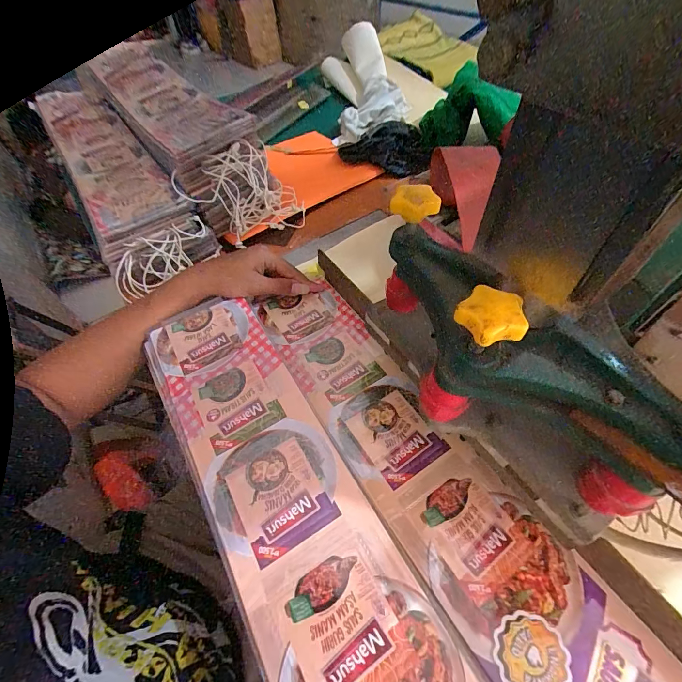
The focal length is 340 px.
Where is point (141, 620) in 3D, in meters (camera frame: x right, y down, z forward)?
(-0.184, 0.257, 0.317)

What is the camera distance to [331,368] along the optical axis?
1.409ft

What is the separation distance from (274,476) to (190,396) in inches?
5.31

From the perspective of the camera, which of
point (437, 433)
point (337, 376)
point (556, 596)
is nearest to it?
point (556, 596)

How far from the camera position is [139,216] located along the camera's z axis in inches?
19.81

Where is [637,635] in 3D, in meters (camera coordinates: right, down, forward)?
(0.232, 0.231, 0.270)

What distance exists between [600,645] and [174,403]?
43.5 cm

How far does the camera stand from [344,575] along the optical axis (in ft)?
0.901

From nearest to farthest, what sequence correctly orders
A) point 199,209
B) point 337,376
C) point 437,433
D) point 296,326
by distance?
point 437,433
point 337,376
point 296,326
point 199,209

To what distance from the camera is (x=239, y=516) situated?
0.306 metres

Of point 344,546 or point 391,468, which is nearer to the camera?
point 344,546

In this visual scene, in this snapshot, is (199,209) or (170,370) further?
(199,209)

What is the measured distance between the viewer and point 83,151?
0.698 metres

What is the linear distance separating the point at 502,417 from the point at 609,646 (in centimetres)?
19.4

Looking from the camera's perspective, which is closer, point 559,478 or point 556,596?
point 559,478

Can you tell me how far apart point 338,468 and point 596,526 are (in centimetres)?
19.9

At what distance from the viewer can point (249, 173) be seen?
0.555m

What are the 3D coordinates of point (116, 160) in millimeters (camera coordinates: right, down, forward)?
(-437, -350, 669)

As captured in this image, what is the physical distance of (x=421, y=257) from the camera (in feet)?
1.012

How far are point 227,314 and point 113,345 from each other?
15.3cm

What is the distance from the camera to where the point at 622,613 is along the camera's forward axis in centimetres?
27.8

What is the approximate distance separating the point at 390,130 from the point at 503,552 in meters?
0.724

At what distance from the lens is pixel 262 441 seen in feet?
1.140
